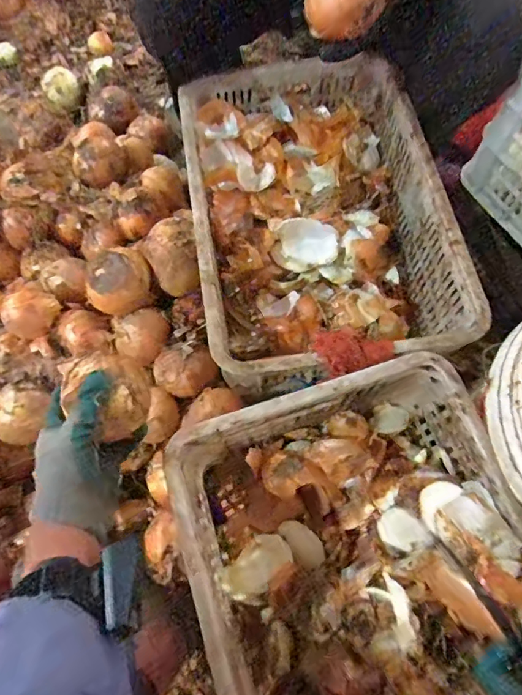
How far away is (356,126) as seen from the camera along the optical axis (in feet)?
2.675

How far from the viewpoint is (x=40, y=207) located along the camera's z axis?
2.576ft

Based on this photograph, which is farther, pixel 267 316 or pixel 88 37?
pixel 88 37

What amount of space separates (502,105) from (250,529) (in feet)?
2.358

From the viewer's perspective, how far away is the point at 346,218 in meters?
0.753

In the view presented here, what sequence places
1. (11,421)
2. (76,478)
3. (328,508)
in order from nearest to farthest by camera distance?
(76,478)
(328,508)
(11,421)

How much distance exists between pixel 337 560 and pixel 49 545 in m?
0.362

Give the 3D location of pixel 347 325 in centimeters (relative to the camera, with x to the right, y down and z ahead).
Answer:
(13.5, -3.4, 72.6)

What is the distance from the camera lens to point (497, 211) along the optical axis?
79.6 cm

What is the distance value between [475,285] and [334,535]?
1.233 ft

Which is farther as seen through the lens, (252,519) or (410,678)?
(252,519)

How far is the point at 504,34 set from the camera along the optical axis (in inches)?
25.02

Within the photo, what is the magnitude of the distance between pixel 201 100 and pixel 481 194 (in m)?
0.506

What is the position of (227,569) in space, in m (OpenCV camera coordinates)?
(-0.043, 0.289, 0.603)

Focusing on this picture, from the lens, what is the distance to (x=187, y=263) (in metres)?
0.687

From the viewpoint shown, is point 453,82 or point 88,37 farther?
point 88,37

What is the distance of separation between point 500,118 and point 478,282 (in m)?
0.297

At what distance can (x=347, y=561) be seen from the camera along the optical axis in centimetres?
60.3

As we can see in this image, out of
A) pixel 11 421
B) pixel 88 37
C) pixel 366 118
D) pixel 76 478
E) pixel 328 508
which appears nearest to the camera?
pixel 76 478

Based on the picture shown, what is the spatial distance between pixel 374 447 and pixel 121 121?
0.850 m

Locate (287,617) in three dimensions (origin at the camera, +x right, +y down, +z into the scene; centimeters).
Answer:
(3.1, 31.9, 54.8)

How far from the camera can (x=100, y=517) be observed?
453mm

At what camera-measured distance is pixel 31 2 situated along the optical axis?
1174mm
